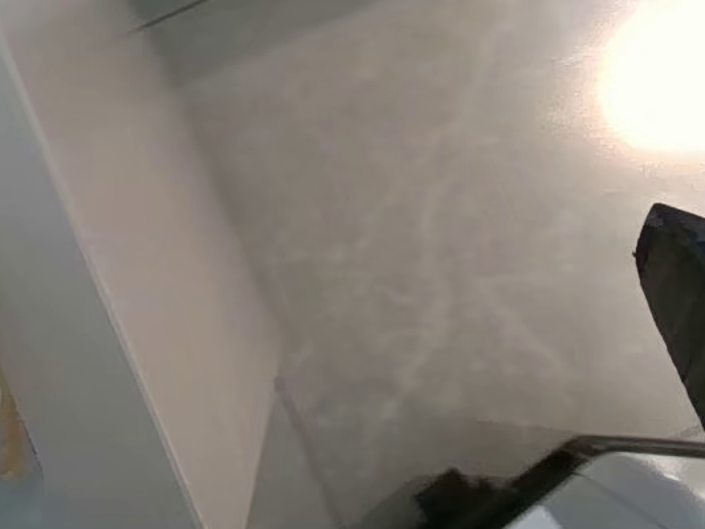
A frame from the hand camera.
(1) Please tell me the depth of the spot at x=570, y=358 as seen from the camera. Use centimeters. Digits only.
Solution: 88.6
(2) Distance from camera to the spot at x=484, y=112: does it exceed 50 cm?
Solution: yes
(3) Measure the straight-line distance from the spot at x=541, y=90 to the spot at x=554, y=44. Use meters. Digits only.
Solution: 0.046
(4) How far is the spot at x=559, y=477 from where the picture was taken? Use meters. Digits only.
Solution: 0.650
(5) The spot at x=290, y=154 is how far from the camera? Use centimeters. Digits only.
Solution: 85.8
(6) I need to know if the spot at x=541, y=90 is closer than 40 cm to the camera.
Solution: no
